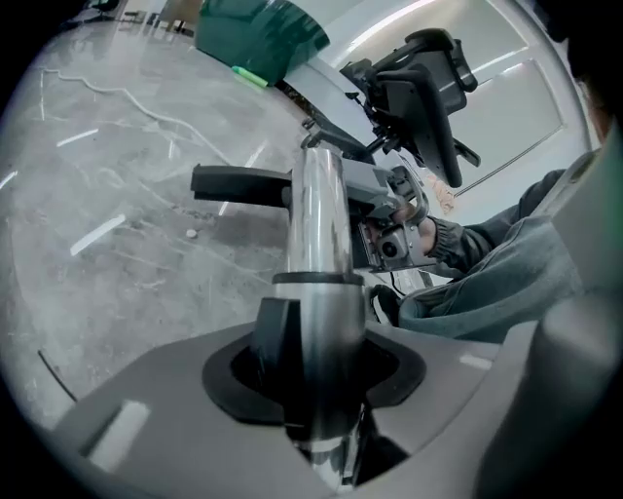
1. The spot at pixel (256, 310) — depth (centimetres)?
15.0
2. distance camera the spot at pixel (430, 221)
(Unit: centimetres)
16.3
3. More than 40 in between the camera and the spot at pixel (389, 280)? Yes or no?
no
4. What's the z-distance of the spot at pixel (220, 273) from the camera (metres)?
0.139
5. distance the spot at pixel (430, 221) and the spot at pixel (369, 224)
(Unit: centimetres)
8.8
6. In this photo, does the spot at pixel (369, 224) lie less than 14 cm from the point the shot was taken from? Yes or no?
no
